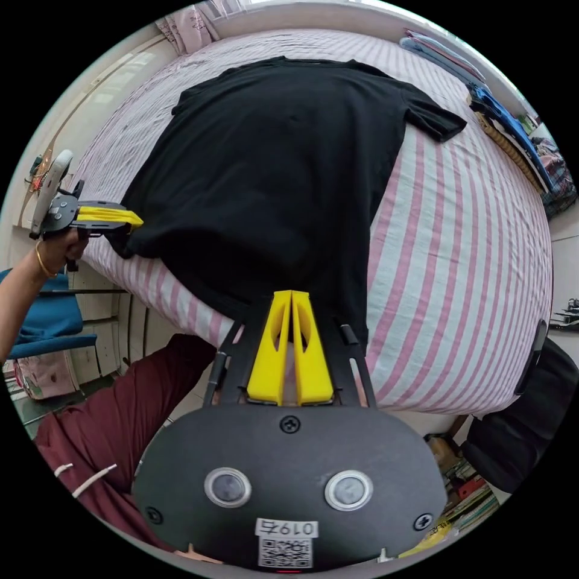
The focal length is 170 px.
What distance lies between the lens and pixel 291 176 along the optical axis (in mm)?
178

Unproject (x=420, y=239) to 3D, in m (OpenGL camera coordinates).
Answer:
(0.159, 0.067, -0.167)

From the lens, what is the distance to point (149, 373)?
0.363 m

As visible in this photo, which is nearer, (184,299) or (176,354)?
(184,299)

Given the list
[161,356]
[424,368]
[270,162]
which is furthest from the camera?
[161,356]

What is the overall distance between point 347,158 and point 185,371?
0.676 metres

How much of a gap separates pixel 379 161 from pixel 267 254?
0.190 metres

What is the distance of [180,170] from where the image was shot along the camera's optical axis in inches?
7.80

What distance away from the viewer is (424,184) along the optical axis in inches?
6.42

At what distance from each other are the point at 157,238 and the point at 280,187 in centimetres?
17.9

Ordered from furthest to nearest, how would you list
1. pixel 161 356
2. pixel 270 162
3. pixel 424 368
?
1. pixel 161 356
2. pixel 270 162
3. pixel 424 368

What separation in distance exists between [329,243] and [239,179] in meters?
0.145

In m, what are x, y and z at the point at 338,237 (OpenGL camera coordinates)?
(0.049, 0.059, -0.168)

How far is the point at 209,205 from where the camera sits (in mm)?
188

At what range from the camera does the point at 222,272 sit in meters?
0.186

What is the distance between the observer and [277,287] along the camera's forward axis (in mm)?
179

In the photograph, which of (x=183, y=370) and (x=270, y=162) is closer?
(x=270, y=162)

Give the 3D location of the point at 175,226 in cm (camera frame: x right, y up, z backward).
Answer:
(-16.0, 9.2, -18.9)

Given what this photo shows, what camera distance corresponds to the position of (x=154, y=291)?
20.5cm

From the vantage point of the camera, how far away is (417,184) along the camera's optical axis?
0.543ft

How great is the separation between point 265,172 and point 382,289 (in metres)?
0.200

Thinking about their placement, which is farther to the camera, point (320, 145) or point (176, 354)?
point (176, 354)

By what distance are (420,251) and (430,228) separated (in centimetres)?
4.0
